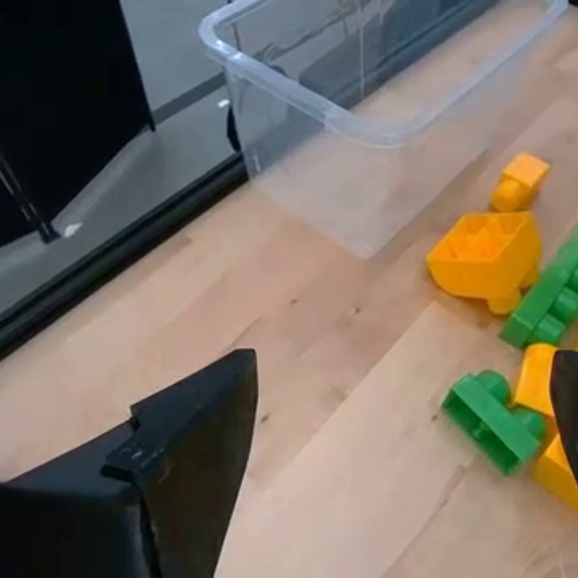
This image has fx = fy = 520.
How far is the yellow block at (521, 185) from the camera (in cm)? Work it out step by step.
Actual span ≈ 3.3 cm
Opposite edges: (501, 176), (536, 192)
Apparent span = √((536 - 501)² + (192 - 176)²) = 38 px
Depth = focal length · actual span / apparent span = 520 · 3.3 / 38 = 45.2 cm
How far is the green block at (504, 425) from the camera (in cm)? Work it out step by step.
Actual span ≈ 6.3 cm
Opposite edges: (459, 379), (532, 454)
Apparent span = √((532 - 459)² + (454 - 379)²) = 105 px
Depth = focal length · actual span / apparent span = 520 · 6.3 / 105 = 31.2 cm
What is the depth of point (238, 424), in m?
0.094
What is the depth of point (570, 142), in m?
0.542
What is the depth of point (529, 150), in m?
0.532
